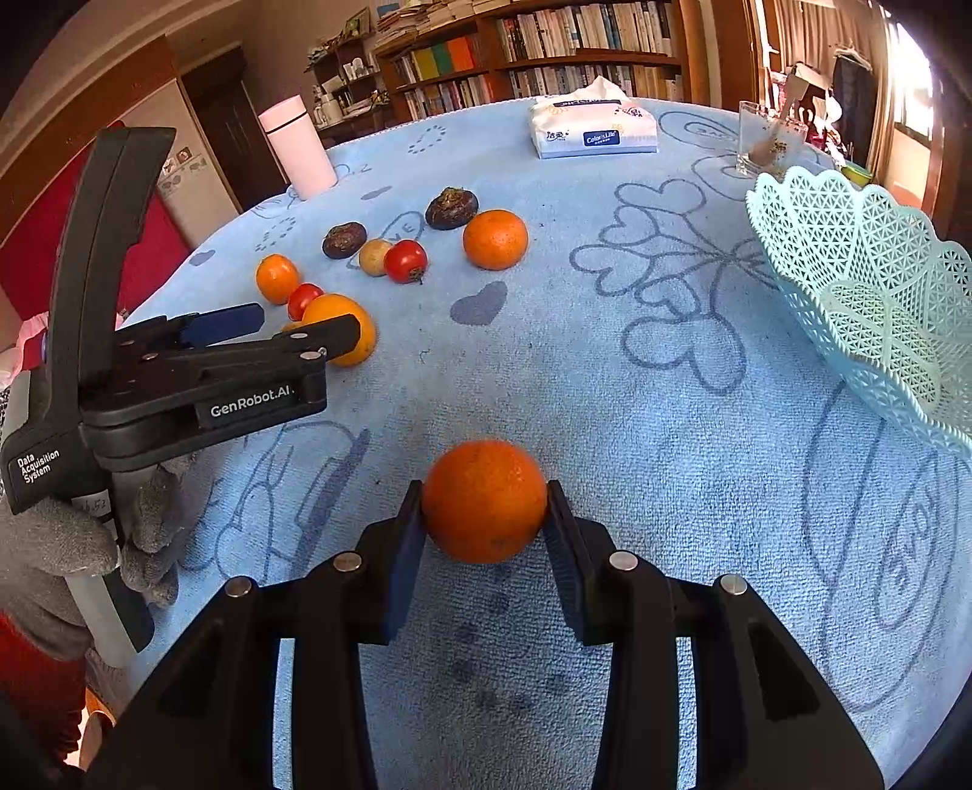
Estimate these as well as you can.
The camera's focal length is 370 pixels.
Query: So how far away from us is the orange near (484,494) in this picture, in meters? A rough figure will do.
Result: 0.10 meters
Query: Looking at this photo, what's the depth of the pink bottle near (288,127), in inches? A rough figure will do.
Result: 14 inches
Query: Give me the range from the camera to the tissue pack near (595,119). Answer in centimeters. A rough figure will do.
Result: 28 centimeters
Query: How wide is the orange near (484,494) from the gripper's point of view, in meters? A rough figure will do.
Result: 0.04 meters
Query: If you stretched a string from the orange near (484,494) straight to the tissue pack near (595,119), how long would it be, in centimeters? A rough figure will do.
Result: 36 centimeters
